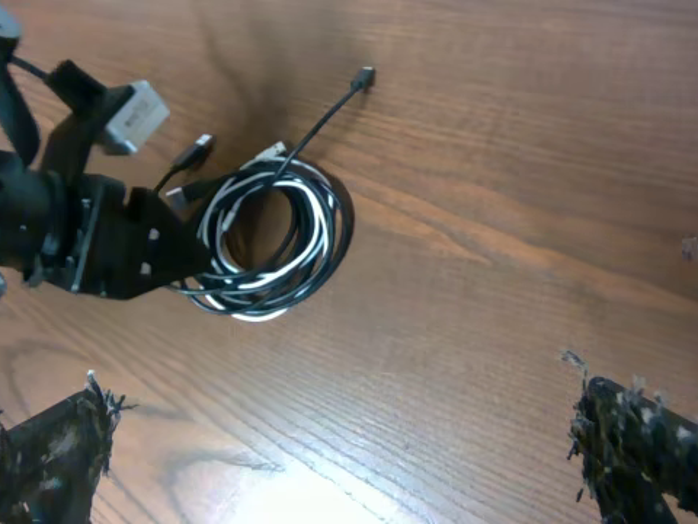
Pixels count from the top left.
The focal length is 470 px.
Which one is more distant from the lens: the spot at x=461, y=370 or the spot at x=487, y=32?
the spot at x=487, y=32
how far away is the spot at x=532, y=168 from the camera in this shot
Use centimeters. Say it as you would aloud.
thirty-two centimetres
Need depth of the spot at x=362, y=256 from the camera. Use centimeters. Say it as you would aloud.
thirty-four centimetres
